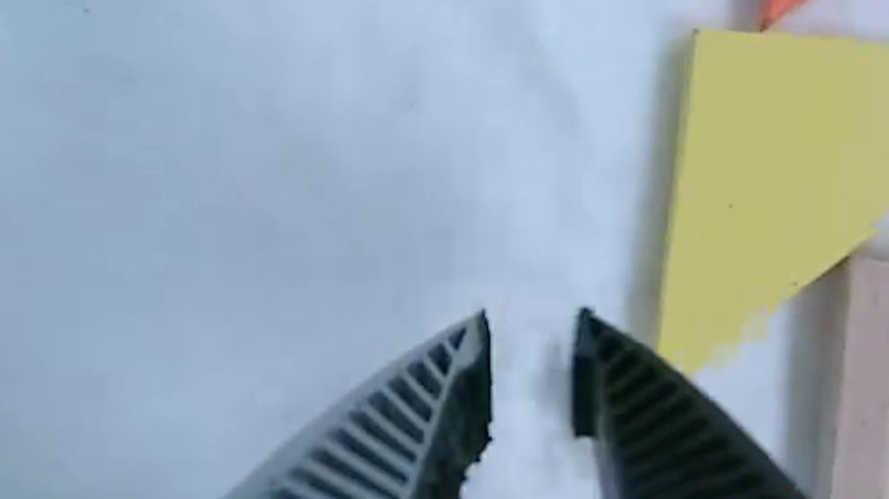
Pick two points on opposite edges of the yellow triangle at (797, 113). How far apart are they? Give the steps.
Actual size ~ 4.3 cm
Opposite edges: (735, 32), (878, 218)
Apparent size = sqrt((878 - 735)**2 + (218 - 32)**2) = 235 px
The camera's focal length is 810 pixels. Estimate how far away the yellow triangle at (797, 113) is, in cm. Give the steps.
Distance = focal length * actual size / apparent size = 810 * 4.3 / 235 = 14.8 cm
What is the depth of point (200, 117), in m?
0.163
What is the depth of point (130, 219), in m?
0.167
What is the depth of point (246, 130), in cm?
16.3
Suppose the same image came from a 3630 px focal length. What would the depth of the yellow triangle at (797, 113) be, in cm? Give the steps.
Distance = focal length * actual size / apparent size = 3630 * 4.3 / 235 = 66.4 cm
